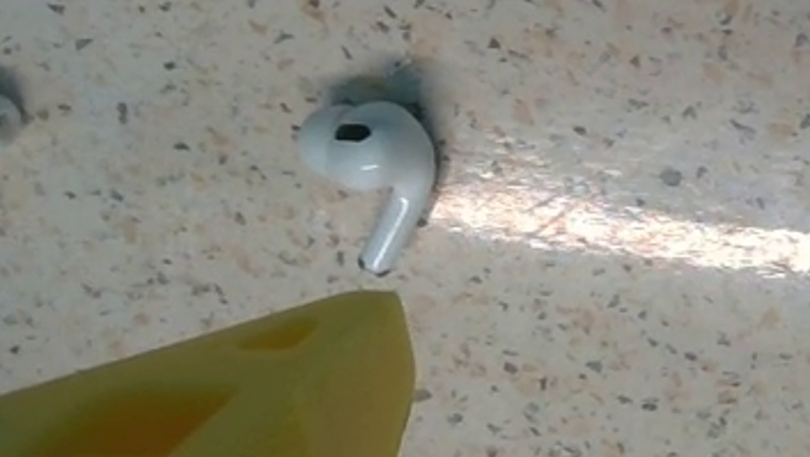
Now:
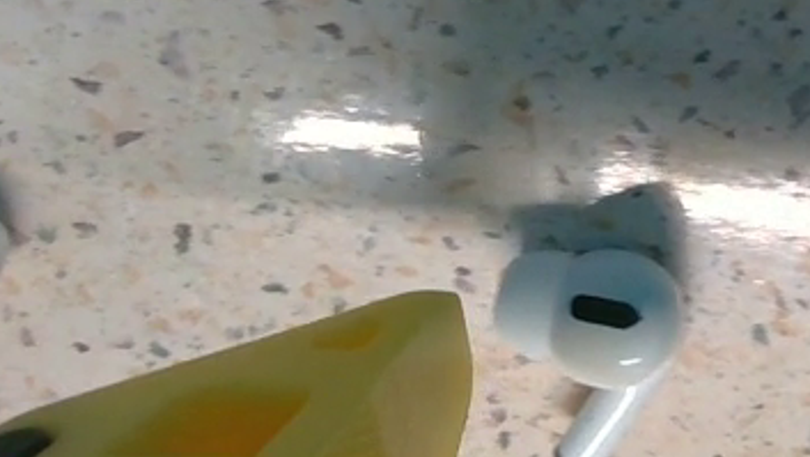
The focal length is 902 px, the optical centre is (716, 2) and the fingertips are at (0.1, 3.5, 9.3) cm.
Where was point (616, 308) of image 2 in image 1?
[357, 129]
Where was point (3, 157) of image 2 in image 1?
[13, 61]
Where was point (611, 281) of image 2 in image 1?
[361, 115]
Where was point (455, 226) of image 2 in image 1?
[286, 94]
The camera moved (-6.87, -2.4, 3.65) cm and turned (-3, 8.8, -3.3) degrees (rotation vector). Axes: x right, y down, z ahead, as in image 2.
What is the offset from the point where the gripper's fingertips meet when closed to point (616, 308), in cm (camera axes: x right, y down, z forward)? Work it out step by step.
Same point in image 1: (357, 129)
Lens distortion: small
With the camera's turn undone = (357, 129) rotated by (3, -8.8, 3.3) degrees = (181, 63)
Parallax in x = 181 - 616 = -435 px
Pixels from centre = 181 - 716 = -535 px
Depth = (focal length * move right - pixels from centre * move ahead) / parallax = (902 * (-6.87) - (-535) * 3.65) / (-435) = (-6196.74 - (-1952.75)) / (-435) = -4243.99 / (-435) = 9.8 cm
Right of the camera = (x - centre x) * depth / focal length = (616 - 716) * 9.8 / 902 = -1.1 cm
Down from the camera = (y - centre y) * depth / focal length = (308 - 2) * 9.8 / 902 = 3.3 cm
Offset = (right, down, depth) - fingertips = (-1.1, 3.3, 9.8) - (0.1, 3.5, 9.3) = (-1.2, -0.2, 0.5) cm
Between the fingers? yes
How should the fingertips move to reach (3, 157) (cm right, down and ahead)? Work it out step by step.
Same point in image 1: (13, 61)
Lens distortion: small
With the camera's turn undone = (13, 61) rotated by (3, -8.8, 3.3) degrees = (-243, -32)
Parallax in x = -243 - 3 = -246 px
Pixels from centre = -243 - 716 = -959 px
Depth = (focal length * move right - pixels from centre * move ahead) / parallax = (902 * (-6.87) - (-959) * 3.65) / (-246) = (-6196.74 - (-3500.35)) / (-246) = -2696.39 / (-246) = 11.0 cm
Right of the camera = (x - centre x) * depth / focal length = (3 - 716) * 11.0 / 902 = -8.7 cm
Down from the camera = (y - centre y) * depth / focal length = (157 - 2) * 11.0 / 902 = 1.9 cm
Offset = (right, down, depth) - fingertips = (-8.7, 1.9, 11.0) - (0.1, 3.5, 9.3) = (-8.8, -1.6, 1.7) cm
Between the fingers? no
